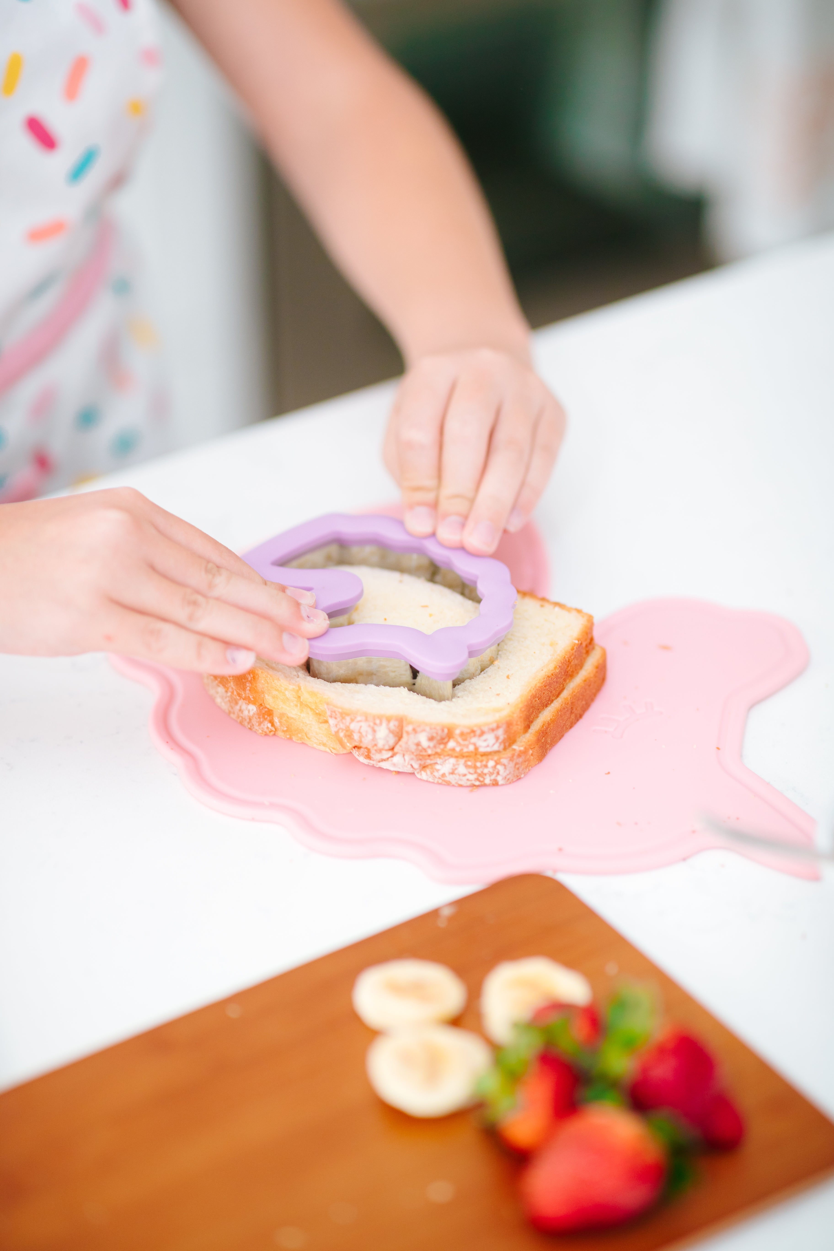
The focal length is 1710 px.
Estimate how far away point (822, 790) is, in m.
0.545
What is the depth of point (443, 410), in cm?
63.2
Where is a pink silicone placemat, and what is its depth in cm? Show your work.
Position in the image: (563, 796)
Edges: (193, 791), (803, 666)
Size in the image = sqrt((803 - 193)**2 + (791 - 666)**2) = 623 px
Physical size ~ 20.2 cm
Depth = focal length * physical size / size in the image = 1710 * 20.2 / 623 = 55.4 cm
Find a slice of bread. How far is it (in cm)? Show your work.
Position in the image: (425, 725)
Edges: (226, 709), (602, 680)
Size in the image = sqrt((602 - 226)**2 + (709 - 680)**2) = 377 px
Physical size ~ 12.4 cm
Depth = focal length * physical size / size in the image = 1710 * 12.4 / 377 = 56.2 cm
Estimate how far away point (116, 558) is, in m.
0.523
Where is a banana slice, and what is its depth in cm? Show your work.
Position in the image: (428, 1068)
Edges: (368, 1072), (492, 1062)
Size in the image = sqrt((492 - 368)**2 + (1072 - 1062)**2) = 124 px
Physical size ~ 3.3 cm
Depth = focal length * physical size / size in the image = 1710 * 3.3 / 124 = 45.5 cm
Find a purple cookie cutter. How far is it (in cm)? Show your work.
Position in the image: (349, 593)
Edges: (254, 548), (506, 631)
Size in the image = sqrt((506 - 254)**2 + (631 - 548)**2) = 265 px
Physical size ~ 9.0 cm
Depth = focal length * physical size / size in the image = 1710 * 9.0 / 265 = 58.1 cm
